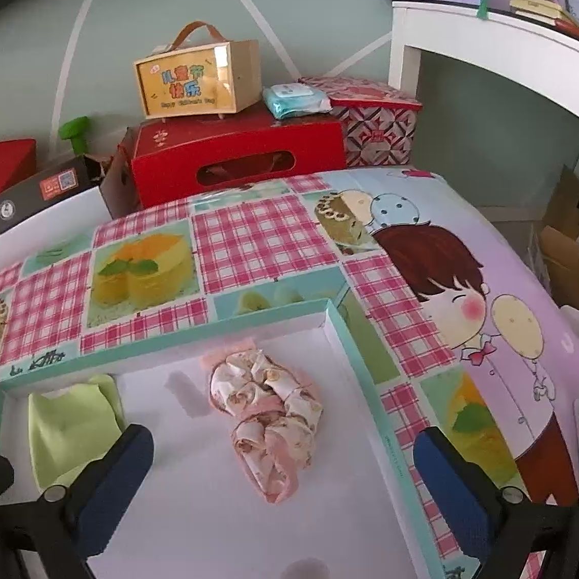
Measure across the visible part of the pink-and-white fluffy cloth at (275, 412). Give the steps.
Physical span: about 5.6 cm
Opposite edges: (231, 434), (317, 393)
Span in pixels = sqrt((317 - 231)^2 + (434 - 393)^2) = 95 px
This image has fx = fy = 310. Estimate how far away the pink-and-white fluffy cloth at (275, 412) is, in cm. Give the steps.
Depth = focal length * physical span / span in pixels = 310 * 5.6 / 95 = 18.3 cm
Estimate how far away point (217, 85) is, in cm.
37.4
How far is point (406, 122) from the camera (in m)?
0.465
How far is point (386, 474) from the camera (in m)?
0.169
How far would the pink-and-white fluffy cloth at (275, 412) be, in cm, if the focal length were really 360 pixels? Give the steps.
Depth = focal length * physical span / span in pixels = 360 * 5.6 / 95 = 21.2 cm
